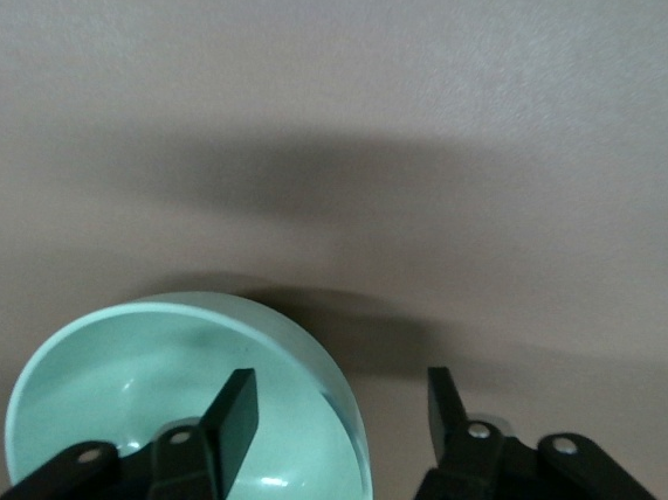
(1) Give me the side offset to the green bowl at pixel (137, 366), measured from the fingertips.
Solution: Left 9.3 centimeters
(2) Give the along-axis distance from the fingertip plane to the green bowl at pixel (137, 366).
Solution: 3.5 centimeters
